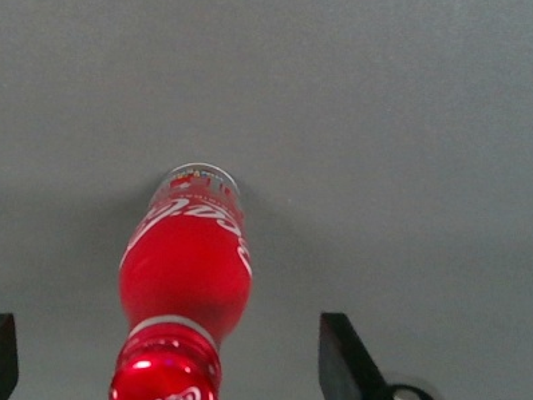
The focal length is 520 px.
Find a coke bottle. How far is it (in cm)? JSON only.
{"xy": [184, 265], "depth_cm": 17.8}
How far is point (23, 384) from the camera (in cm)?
33.1
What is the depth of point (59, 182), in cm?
30.9
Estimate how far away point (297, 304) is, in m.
0.318
